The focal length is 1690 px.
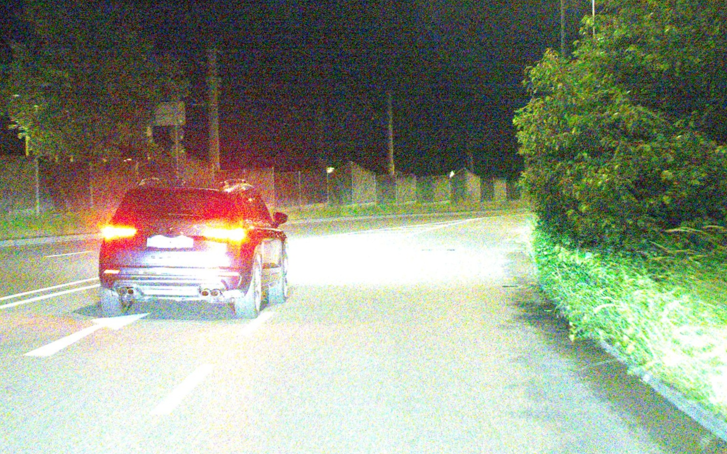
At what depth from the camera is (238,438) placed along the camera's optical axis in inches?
404

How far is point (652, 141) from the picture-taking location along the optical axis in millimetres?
17979

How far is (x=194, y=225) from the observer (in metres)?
18.1

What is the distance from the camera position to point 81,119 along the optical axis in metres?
49.4

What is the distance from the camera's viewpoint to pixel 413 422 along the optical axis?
438 inches

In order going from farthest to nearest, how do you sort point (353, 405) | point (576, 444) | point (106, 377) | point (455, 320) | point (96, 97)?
point (96, 97) > point (455, 320) > point (106, 377) > point (353, 405) > point (576, 444)

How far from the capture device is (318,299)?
75.0 ft

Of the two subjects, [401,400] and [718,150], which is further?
[718,150]

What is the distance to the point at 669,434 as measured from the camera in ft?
35.5

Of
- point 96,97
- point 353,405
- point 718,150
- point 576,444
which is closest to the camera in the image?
point 576,444

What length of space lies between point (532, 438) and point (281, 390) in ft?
9.02

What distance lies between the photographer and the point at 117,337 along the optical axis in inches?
659

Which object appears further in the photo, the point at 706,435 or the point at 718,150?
the point at 718,150

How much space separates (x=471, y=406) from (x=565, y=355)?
3.92 m

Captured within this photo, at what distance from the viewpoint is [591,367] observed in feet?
48.5

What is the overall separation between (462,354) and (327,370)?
6.41 ft

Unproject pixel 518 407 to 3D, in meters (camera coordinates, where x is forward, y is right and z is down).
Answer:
(12.09, 1.11, 1.28)

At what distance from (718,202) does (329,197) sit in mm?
61382

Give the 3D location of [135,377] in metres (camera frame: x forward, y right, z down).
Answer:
(13.38, -1.82, 1.19)

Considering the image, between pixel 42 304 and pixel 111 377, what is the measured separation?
304 inches

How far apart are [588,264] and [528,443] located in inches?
276

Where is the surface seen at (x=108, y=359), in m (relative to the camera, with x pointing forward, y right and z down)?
(14.59, -2.21, 1.15)

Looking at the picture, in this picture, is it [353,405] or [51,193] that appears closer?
[353,405]
